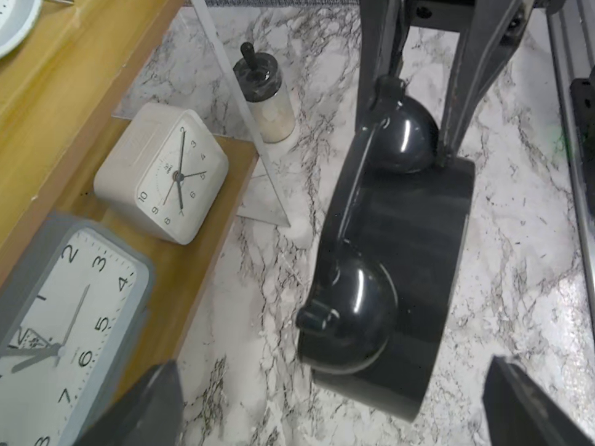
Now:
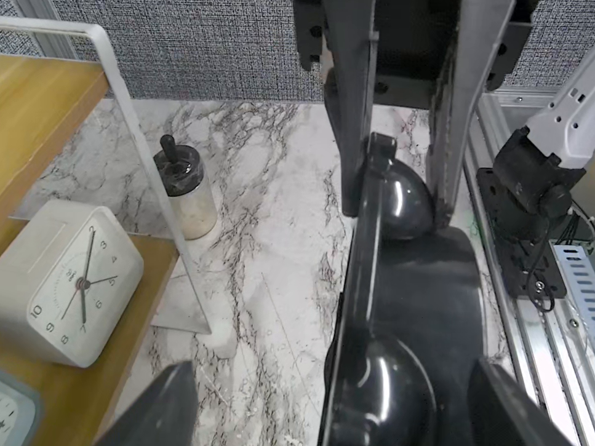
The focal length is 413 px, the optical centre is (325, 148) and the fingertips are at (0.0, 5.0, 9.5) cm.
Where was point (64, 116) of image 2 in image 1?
[149, 26]
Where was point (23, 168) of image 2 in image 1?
[118, 74]
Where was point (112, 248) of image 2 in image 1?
[200, 147]
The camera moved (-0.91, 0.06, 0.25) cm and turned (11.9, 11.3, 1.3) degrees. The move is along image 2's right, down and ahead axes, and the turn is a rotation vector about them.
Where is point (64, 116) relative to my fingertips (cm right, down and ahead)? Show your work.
In image 1: (149, 26)
Lens distortion: small
Without the rotation = (149, 26) rotated by (-11.9, -11.3, -1.3) degrees = (50, 112)
Parallax in x = 50 - 64 = -14 px
Pixels from centre = 50 - 325 = -275 px
Depth = (focal length × move right - pixels from centre × move ahead) / parallax = (413 × (-0.91) - (-275) × 0.25) / (-14) = (-375.83 - (-68.75)) / (-14) = -307.08 / (-14) = 21.9 cm
Right of the camera = (x - centre x) × depth / focal length = (64 - 325) × 21.9 / 413 = -13.8 cm
Down from the camera = (y - centre y) × depth / focal length = (116 - 148) × 21.9 / 413 = -1.7 cm
From the fingertips = (right, down, depth) - fingertips = (-13.8, -1.7, 21.9) - (0.0, 5.0, 9.5) = (-13.8, -6.7, 12.4) cm
Is that point where the fingertips would close? no
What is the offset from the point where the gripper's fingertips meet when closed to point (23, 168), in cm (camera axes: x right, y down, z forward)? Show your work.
In image 1: (118, 74)
Lens distortion: small
Without the rotation = (118, 74) rotated by (-11.9, -11.3, -1.3) degrees = (7, 163)
Parallax in x = 7 - 23 = -16 px
Pixels from centre = 7 - 325 = -318 px
Depth = (focal length × move right - pixels from centre × move ahead) / parallax = (413 × (-0.91) - (-318) × 0.25) / (-16) = (-375.83 - (-79.5)) / (-16) = -296.33 / (-16) = 18.5 cm
Right of the camera = (x - centre x) × depth / focal length = (23 - 325) × 18.5 / 413 = -13.5 cm
Down from the camera = (y - centre y) × depth / focal length = (168 - 148) × 18.5 / 413 = 0.9 cm
From the fingertips = (right, down, depth) - fingertips = (-13.5, 0.9, 18.5) - (0.0, 5.0, 9.5) = (-13.5, -4.1, 9.0) cm
Is that point where the fingertips would close? no
